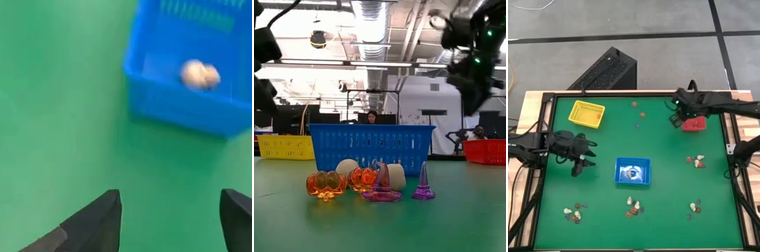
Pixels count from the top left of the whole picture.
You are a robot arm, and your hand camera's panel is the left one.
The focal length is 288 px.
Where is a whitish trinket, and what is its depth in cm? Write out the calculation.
Position in the image: (199, 75)
Endpoints: (181, 69), (219, 83)
Size in the image = sqrt((219 - 181)^2 + (83 - 69)^2) = 40 px
Physical size ≈ 3.5 cm
Depth = focal length * physical size / size in the image = 288 * 3.5 / 40 = 25.2 cm
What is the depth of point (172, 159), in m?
0.219
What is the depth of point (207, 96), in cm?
17.5
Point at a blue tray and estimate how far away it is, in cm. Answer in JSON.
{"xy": [207, 52], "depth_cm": 28.2}
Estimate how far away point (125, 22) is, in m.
0.281
